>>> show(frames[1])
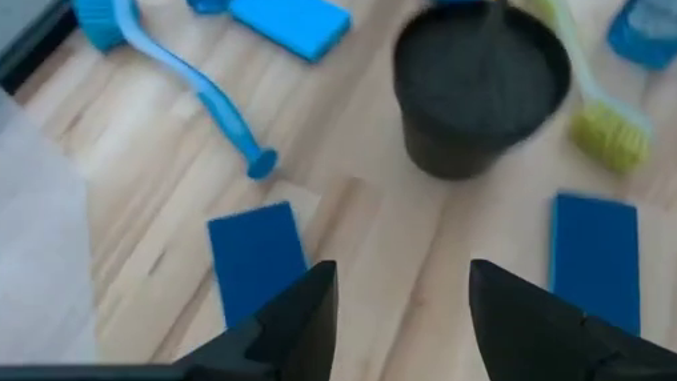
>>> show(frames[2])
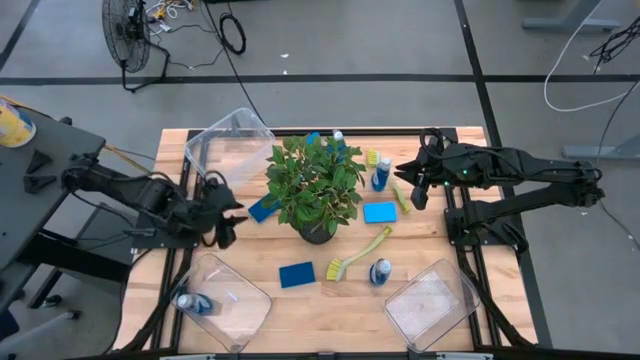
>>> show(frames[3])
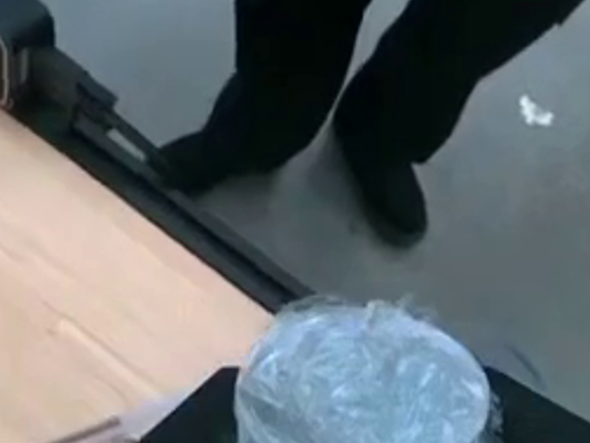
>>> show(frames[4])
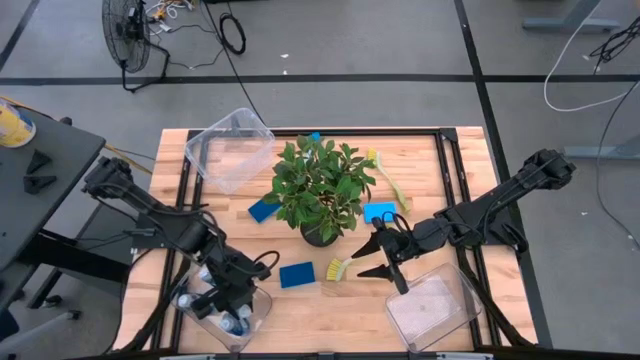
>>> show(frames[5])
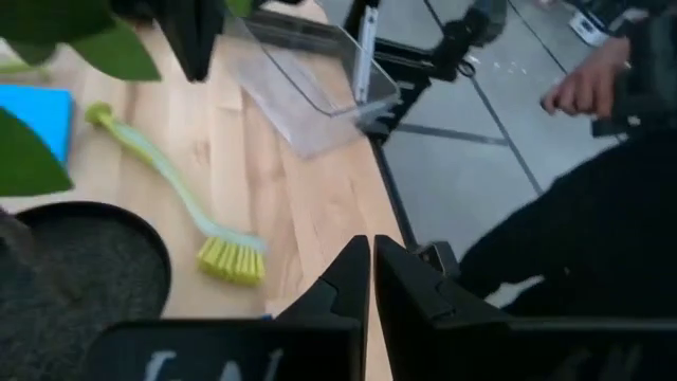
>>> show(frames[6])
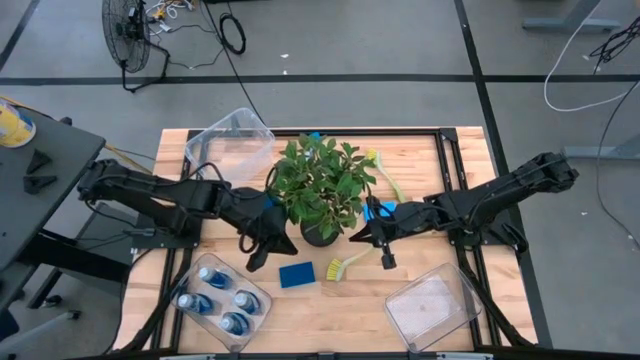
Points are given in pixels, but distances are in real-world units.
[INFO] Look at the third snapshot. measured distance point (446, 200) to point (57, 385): 1.181 m
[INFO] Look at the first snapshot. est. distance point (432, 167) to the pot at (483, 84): 0.075 m
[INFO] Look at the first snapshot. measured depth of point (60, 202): 0.350 m
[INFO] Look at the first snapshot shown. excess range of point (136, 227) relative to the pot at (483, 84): 0.049 m
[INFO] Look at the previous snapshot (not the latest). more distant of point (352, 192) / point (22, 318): Point (352, 192)
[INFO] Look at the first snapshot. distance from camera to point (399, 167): 0.361 m
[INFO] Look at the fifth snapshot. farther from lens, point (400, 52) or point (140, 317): Point (400, 52)
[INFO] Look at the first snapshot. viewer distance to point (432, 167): 0.339 m
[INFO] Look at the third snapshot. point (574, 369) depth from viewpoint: 1.314 m
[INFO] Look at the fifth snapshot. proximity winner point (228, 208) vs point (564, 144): Point (228, 208)
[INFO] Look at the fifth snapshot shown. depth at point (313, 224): 0.423 m
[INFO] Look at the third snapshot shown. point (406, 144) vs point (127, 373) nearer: Point (127, 373)
